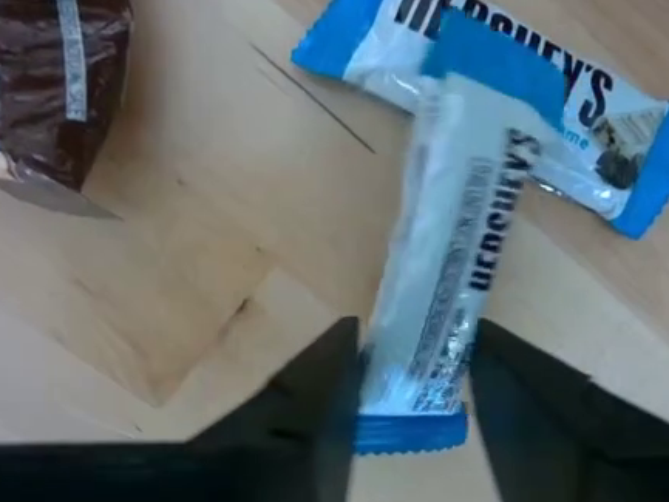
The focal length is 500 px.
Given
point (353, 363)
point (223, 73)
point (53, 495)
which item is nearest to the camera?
point (53, 495)

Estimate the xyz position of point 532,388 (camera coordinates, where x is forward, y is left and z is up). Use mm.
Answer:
(70, -29, -20)

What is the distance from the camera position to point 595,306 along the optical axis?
4.82 inches

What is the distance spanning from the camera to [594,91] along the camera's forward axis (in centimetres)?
10.7

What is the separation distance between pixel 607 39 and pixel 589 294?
62mm

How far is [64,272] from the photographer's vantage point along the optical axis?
114mm

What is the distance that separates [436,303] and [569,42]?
0.074 meters

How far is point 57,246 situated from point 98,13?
5.0 cm

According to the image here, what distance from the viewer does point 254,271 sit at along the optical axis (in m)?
0.116

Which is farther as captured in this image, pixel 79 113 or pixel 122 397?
pixel 122 397

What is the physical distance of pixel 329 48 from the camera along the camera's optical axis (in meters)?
0.106

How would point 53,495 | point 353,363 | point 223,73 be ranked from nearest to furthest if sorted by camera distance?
point 53,495 < point 353,363 < point 223,73

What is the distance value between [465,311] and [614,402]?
0.102 feet

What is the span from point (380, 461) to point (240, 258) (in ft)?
0.198

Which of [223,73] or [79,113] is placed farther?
[223,73]

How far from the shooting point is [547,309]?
0.122 meters

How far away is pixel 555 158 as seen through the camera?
0.109 metres

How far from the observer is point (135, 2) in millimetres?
108

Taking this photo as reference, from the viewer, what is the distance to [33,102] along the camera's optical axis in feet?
0.284

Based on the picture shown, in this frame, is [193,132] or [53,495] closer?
[53,495]

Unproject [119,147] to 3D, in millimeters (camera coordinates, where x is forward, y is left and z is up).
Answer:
(111, 46, 22)

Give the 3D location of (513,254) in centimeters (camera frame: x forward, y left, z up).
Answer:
(12.0, -4.4, -0.1)
